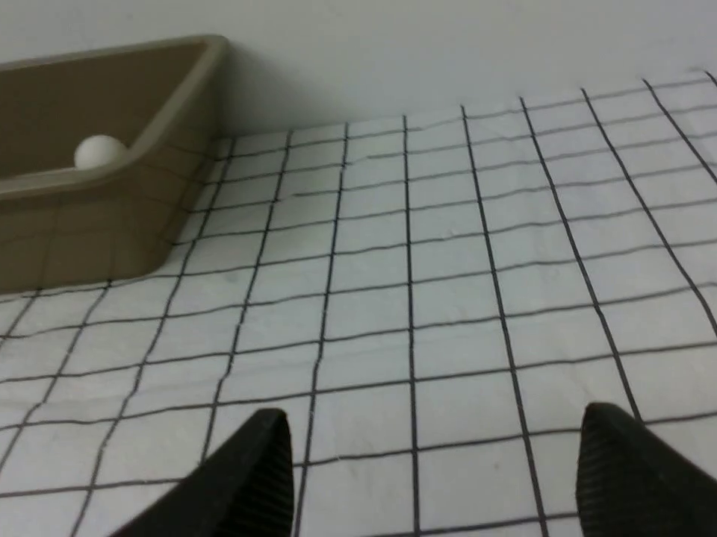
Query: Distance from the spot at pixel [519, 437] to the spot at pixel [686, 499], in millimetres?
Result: about 208mm
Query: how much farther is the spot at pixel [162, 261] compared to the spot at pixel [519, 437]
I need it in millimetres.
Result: about 164mm
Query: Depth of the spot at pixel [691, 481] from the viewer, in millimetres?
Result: about 85mm
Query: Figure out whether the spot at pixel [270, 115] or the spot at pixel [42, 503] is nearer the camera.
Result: the spot at pixel [42, 503]
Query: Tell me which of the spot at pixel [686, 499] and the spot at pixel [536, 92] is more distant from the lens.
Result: the spot at pixel [536, 92]
